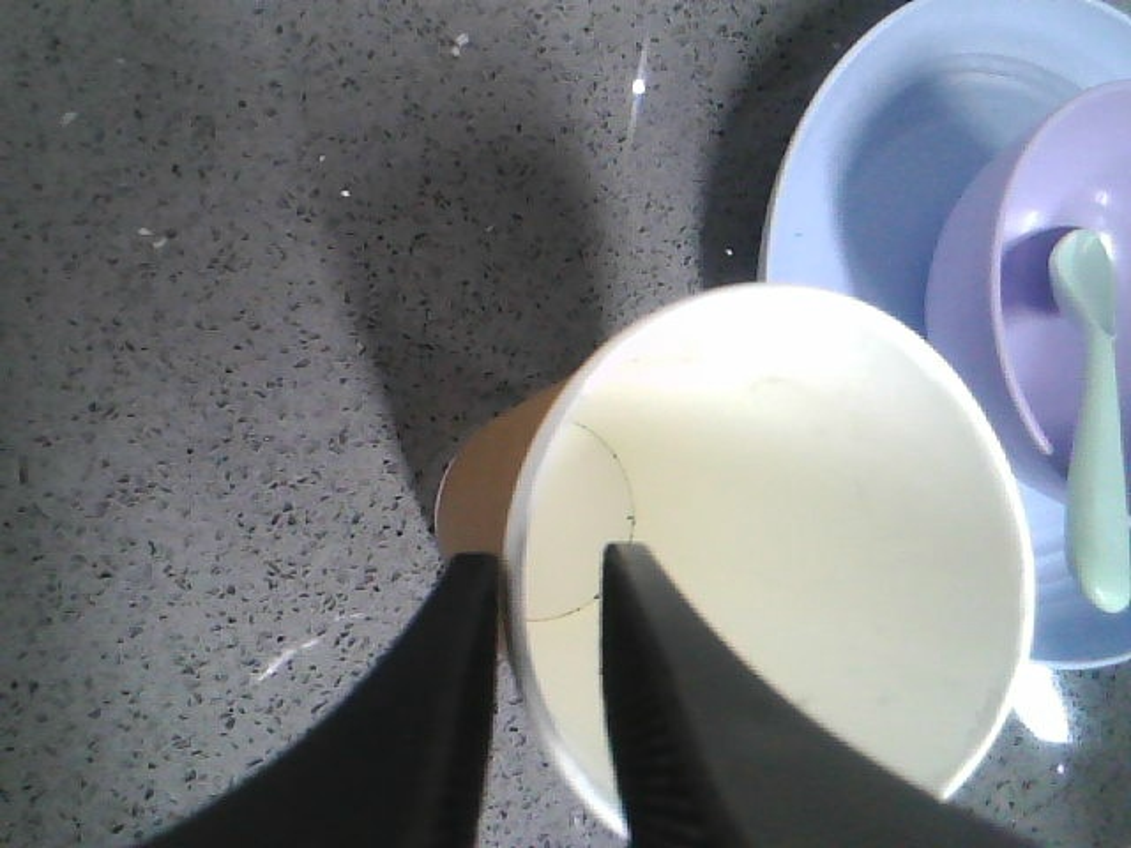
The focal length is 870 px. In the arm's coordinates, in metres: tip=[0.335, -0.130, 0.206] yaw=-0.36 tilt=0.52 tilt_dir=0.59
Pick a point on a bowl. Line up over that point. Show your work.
Bowl: at (799, 458)
Where the gripper would land: (391, 513)
Offset right in the image ~ 0.067 m
Offset up in the image ~ 0.019 m
Image right, in the arm's axes = (cos(yaw), sin(yaw)) = (cos(-0.36), sin(-0.36)) = (0.936, -0.352)
Image up, in the arm's axes = (-sin(yaw), cos(yaw)) = (0.352, 0.936)
Move = offset right * image right + offset up * image up = 0.067 * (0.936, -0.352) + 0.019 * (0.352, 0.936) = (0.069, -0.006) m
Goal = tip + move = (0.335, -0.130) + (0.069, -0.006) = (0.404, -0.136) m
Distance to move = sqrt(0.069**2 + (-0.006)**2) = 0.069 m
Lined up before moving (within 0.02 m)? 0.069 >= 0.02, so no
